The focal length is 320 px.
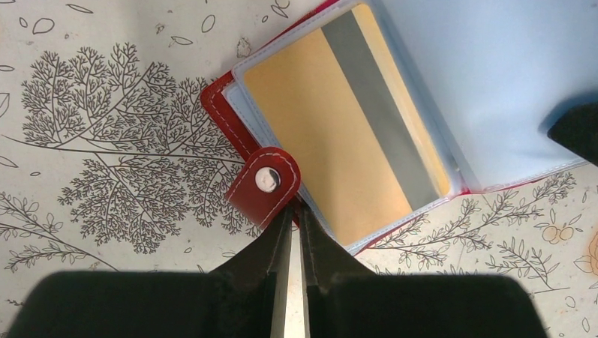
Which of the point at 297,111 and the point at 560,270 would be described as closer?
the point at 297,111

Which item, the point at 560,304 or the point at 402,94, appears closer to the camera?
the point at 402,94

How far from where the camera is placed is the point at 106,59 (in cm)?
12.4

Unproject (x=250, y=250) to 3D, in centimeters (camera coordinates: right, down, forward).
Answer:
(-1.4, 2.4, 9.3)

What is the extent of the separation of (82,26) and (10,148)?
0.189ft

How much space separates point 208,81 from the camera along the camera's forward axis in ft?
0.430

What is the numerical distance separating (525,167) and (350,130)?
0.232 feet

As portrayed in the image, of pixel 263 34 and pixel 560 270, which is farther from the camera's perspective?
pixel 560 270

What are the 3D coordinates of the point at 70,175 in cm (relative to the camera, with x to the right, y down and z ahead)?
(-9.6, 0.3, 13.5)

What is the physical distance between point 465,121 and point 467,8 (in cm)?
4.2

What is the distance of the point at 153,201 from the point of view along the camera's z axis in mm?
143

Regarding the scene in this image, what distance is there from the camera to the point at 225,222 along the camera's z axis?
5.90 inches

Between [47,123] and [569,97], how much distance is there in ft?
0.641

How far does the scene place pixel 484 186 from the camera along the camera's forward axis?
138 millimetres

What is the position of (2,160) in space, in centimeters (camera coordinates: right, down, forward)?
(-12.1, -0.3, 13.1)

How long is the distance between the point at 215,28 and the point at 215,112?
0.032m

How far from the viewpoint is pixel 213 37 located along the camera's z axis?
0.415ft

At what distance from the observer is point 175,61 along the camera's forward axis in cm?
12.7

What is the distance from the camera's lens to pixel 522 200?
16.6cm

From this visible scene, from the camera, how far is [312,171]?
0.133 m

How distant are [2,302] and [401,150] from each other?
193mm
